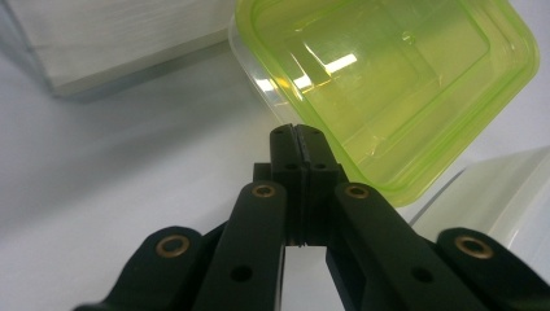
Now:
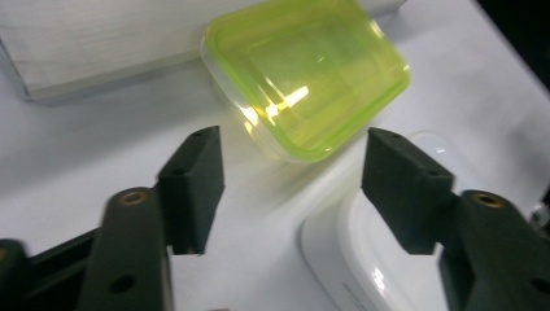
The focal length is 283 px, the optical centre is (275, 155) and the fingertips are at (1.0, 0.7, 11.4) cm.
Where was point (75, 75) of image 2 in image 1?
[107, 62]
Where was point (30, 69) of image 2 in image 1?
[53, 56]
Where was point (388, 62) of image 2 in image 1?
[503, 32]
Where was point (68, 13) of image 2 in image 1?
out of view
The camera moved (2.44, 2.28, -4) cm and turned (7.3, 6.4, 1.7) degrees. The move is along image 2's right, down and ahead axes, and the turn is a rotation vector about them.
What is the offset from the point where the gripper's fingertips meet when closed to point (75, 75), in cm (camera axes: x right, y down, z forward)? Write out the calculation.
Match in image 1: (107, 62)
Lens distortion: small
Without the rotation = (107, 62) rotated by (-7.3, -6.4, -1.7) degrees = (65, 101)
Shift in y = 101 - 75 = 26 px
Pixels from centre = 101 - 155 = -54 px
Depth = (focal length * move down - pixels from centre * move ahead) / shift = (283 * 2.28 - (-54) * (-4)) / 26 = (645.24 - 216) / 26 = 429.24 / 26 = 16.5 cm
Right of the camera = (x - centre x) * depth / focal length = (75 - 275) * 16.5 / 283 = -11.7 cm
Down from the camera = (y - centre y) * depth / focal length = (75 - 155) * 16.5 / 283 = -4.7 cm
Offset = (right, down, depth) - fingertips = (-11.7, -4.7, 16.5) - (1.0, 0.7, 11.4) = (-12.7, -5.4, 5.1) cm
Between the fingers? no
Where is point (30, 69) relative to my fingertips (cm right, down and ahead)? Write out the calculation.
Match in image 1: (53, 56)
Lens distortion: small
Without the rotation = (53, 56) rotated by (-7.3, -6.4, -1.7) degrees = (4, 95)
Shift in x = 4 - 30 = -26 px
Pixels from centre = 4 - 275 = -271 px
Depth = (focal length * move right - pixels from centre * move ahead) / shift = (283 * 2.44 - (-271) * (-4)) / (-26) = (690.52 - 1084) / (-26) = -393.48 / (-26) = 15.1 cm
Right of the camera = (x - centre x) * depth / focal length = (30 - 275) * 15.1 / 283 = -13.1 cm
Down from the camera = (y - centre y) * depth / focal length = (69 - 155) * 15.1 / 283 = -4.6 cm
Offset = (right, down, depth) - fingertips = (-13.1, -4.6, 15.1) - (1.0, 0.7, 11.4) = (-14.1, -5.3, 3.7) cm
Between the fingers? no
